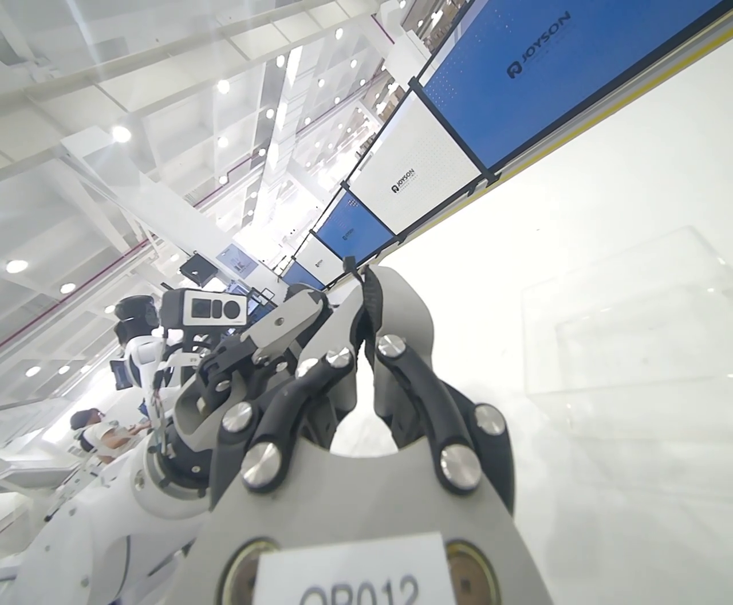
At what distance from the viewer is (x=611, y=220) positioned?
0.802 feet

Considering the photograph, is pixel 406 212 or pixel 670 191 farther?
pixel 406 212

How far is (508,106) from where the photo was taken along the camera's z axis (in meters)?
1.88

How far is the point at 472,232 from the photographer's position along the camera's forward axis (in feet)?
1.49

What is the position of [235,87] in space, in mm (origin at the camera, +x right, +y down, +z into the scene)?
(-2861, -4228, 5382)

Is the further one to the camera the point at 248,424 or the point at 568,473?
the point at 568,473

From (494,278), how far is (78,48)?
670.5 centimetres

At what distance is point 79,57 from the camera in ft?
12.50

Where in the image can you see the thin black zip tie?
(352, 268)

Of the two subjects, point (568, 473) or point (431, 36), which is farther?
point (431, 36)

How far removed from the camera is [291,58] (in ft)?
18.83

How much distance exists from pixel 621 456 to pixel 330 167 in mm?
7925

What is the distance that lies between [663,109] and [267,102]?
7770 millimetres

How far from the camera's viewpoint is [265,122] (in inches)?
254.30

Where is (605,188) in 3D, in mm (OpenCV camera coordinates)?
(253, -109, 280)

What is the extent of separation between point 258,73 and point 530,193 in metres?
7.30

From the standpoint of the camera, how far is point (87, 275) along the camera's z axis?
5.89 meters

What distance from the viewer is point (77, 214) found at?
4.86 m
